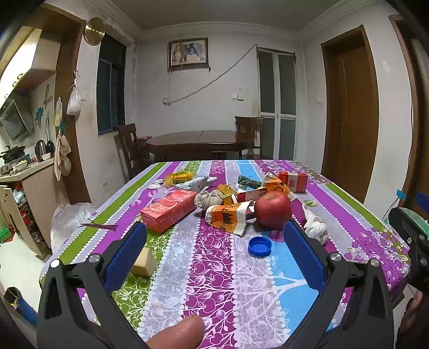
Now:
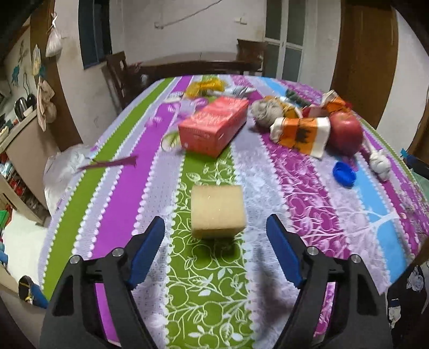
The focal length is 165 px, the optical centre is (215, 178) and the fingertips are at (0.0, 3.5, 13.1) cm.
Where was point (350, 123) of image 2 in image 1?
[277, 202]
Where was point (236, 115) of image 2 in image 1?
[180, 205]
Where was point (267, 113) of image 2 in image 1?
[205, 202]
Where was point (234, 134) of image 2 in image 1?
[180, 217]
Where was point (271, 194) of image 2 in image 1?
[184, 259]
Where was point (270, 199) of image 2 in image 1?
[181, 262]
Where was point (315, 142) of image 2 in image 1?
[237, 223]
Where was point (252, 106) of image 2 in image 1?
[196, 197]
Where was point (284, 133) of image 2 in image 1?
[214, 217]
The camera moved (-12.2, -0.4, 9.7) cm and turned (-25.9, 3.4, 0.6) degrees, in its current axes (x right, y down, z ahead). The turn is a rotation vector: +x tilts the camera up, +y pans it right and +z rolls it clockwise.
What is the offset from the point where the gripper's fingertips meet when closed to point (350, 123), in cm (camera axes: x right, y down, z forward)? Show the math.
In image 1: (277, 202)
Lens distortion: too large to triangulate
Estimated depth ≈ 17.7 cm
Right of the camera ≈ 20.5 cm
Down from the camera ≈ -8.3 cm
From the fingertips = (right, down, depth) - fingertips = (20.5, -8.3, 17.7) - (0.0, 3.5, 13.1) = (20.5, -11.8, 4.6) cm
Is that point where the fingertips would close? no
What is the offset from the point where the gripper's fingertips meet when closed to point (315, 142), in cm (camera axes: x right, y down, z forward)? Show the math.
In image 1: (237, 223)
Lens distortion: too large to triangulate
Estimated depth ≈ 20.2 cm
Right of the camera ≈ 14.2 cm
Down from the camera ≈ -5.1 cm
From the fingertips = (right, down, depth) - fingertips = (14.2, -5.1, 20.2) - (0.0, 3.5, 13.1) = (14.2, -8.6, 7.1) cm
Is that point where the fingertips would close? no
